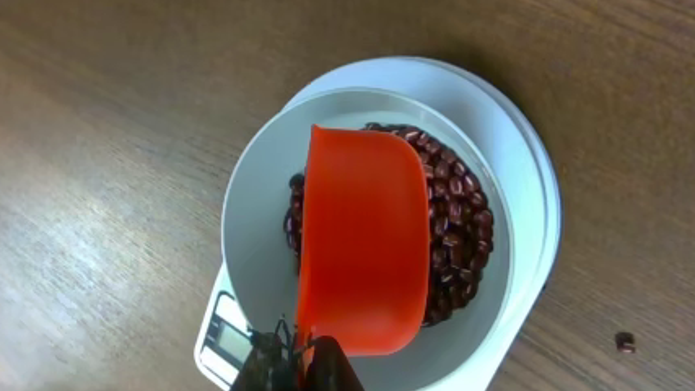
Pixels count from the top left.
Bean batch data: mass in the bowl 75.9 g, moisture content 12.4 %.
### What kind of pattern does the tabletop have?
The tabletop has a streaky wood-grain pattern.

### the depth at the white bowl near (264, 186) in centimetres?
23.8

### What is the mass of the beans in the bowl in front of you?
75.9 g

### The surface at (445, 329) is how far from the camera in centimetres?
22.1

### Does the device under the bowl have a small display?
Yes, there is a small display on the part sticking out from under the bowl.

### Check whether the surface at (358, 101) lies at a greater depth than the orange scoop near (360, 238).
yes

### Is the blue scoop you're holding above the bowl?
The scoop above the bowl is orange-red, not blue.

